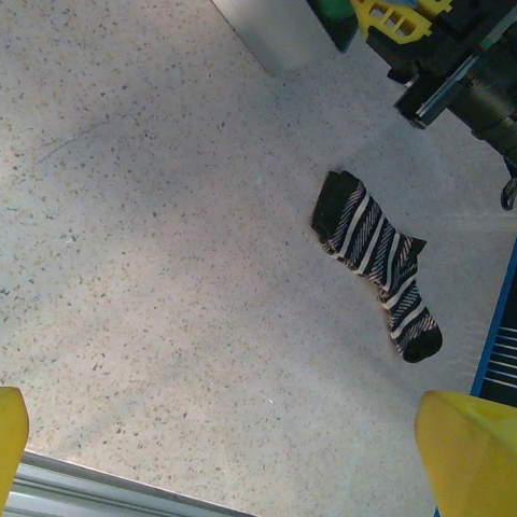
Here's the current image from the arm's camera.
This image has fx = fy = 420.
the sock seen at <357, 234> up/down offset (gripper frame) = 12.5 centimeters down.
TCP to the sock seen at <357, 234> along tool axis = 38.3 centimeters.
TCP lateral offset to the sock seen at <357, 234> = 15.8 centimeters right.
